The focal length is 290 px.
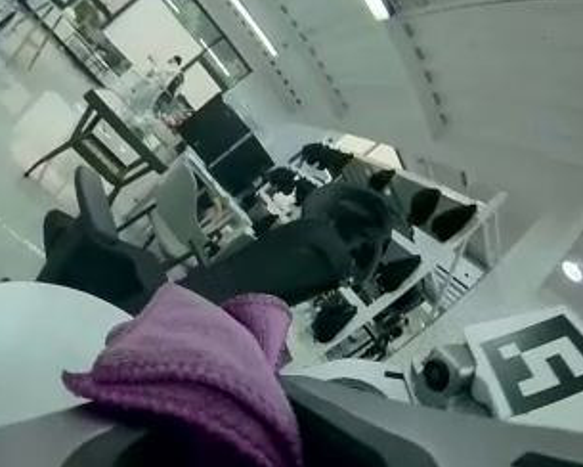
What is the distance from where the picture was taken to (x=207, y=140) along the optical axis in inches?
85.83

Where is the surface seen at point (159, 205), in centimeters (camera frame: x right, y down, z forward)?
(-67.1, -14.4, 137.7)

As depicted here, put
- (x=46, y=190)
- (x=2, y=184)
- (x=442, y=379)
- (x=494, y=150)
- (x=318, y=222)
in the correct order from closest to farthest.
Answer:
(x=442, y=379), (x=318, y=222), (x=2, y=184), (x=46, y=190), (x=494, y=150)

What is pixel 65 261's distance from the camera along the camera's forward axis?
0.54m

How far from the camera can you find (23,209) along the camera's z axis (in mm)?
1062

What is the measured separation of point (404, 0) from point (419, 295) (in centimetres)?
225.4

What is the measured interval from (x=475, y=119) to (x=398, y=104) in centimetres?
95.2

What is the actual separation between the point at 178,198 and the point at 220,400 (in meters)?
1.39

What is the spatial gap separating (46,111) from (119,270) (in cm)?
229.0

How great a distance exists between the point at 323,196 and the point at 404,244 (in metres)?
1.16

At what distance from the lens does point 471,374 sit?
13.7cm

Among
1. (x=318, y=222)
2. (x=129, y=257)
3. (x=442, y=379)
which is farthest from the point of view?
(x=129, y=257)

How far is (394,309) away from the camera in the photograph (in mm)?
1441

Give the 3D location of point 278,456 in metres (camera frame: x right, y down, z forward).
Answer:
(-0.002, 0.067, 0.075)

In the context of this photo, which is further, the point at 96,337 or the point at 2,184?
the point at 2,184

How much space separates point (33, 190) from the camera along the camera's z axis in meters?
1.21

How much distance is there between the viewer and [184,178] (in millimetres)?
1331

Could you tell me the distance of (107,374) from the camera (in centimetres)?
6.7

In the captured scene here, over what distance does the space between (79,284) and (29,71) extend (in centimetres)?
304.7

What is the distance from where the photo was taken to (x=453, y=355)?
147mm

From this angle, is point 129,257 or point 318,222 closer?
point 318,222

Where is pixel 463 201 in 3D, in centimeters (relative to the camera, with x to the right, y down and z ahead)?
(96.0, -17.1, 154.1)

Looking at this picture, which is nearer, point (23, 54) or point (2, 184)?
point (2, 184)
